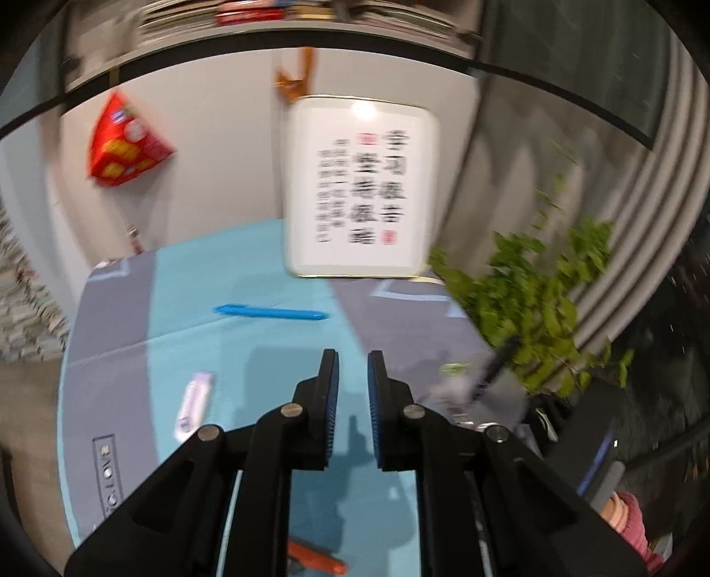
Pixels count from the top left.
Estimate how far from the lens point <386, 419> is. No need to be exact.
3 inches.
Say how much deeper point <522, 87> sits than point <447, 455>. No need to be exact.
16 inches.
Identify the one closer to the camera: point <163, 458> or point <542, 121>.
Point <163, 458>.
